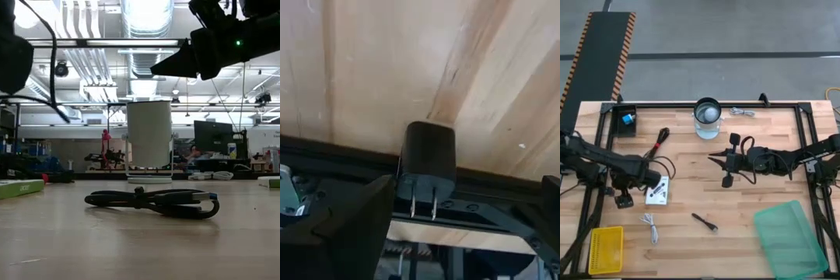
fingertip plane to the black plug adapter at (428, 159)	3.7 centimeters
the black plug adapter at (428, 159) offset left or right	2.1 centimeters to the left
